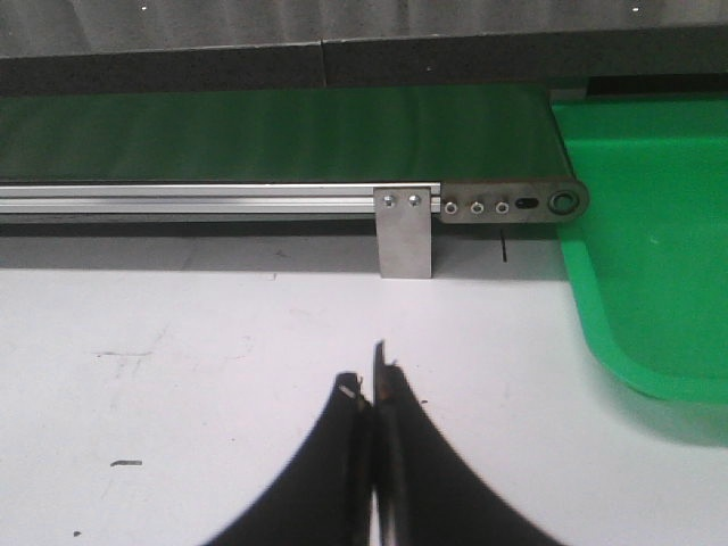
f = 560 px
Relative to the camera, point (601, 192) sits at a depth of 0.427 metres.
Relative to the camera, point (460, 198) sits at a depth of 0.321 metres.
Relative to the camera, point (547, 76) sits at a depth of 0.467 metres.
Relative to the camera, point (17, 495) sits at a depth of 0.264 metres.
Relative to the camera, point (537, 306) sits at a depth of 0.334 metres.
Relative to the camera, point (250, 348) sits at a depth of 0.326 metres.
